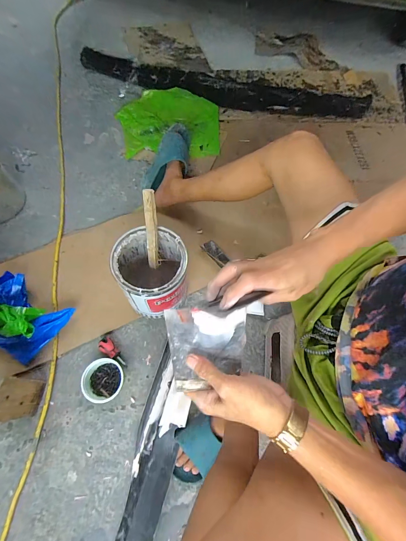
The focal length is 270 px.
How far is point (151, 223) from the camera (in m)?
0.578
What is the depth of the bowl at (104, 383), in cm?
64.2
